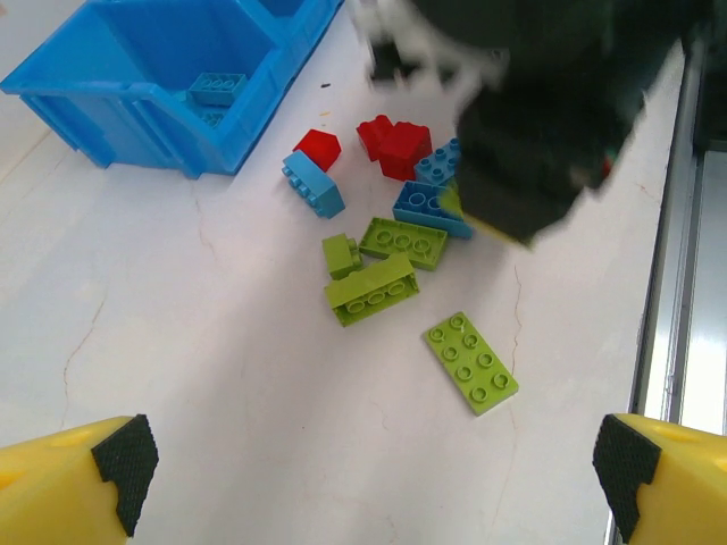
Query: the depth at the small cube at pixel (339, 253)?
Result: 33.2 cm.
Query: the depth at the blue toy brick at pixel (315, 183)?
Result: 37.7 cm.
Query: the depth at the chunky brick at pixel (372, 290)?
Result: 30.8 cm.
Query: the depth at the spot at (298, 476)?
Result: 28.5 cm.
